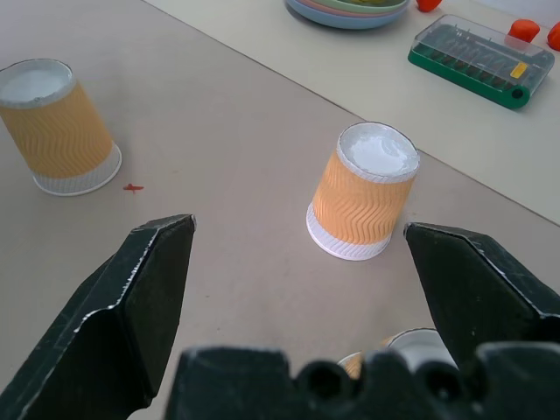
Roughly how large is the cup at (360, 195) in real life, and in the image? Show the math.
Physical size ≈ 10.5 cm
Endpoints: (336, 256), (388, 126)
Size in the image = √((388 - 336)² + (256 - 126)²) = 140 px
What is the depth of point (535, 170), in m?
0.360
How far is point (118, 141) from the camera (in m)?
0.333
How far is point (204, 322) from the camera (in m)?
0.233
